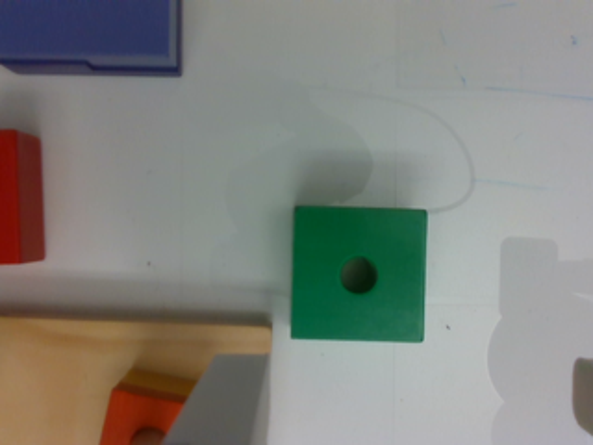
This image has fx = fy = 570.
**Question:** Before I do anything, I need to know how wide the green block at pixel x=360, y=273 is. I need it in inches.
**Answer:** 2.3

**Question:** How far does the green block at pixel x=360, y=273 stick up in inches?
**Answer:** 1.3

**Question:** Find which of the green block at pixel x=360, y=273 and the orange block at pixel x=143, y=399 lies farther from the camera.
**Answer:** green block

